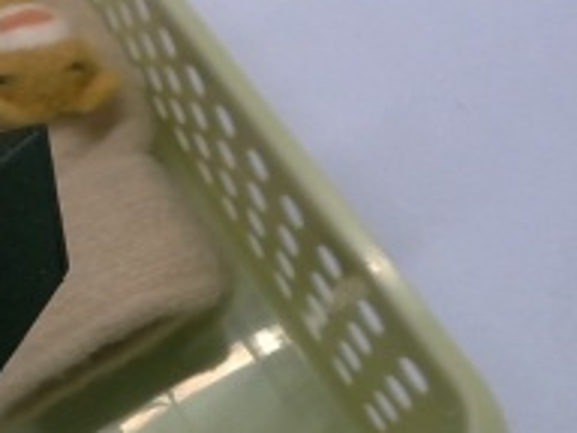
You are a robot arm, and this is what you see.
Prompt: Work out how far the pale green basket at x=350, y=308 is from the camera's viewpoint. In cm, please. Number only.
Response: 15.0

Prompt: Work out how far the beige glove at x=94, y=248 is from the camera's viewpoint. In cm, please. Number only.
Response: 17.4

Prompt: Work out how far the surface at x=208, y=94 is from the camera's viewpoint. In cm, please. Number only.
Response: 16.3

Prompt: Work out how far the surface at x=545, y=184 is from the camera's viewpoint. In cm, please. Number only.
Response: 23.6

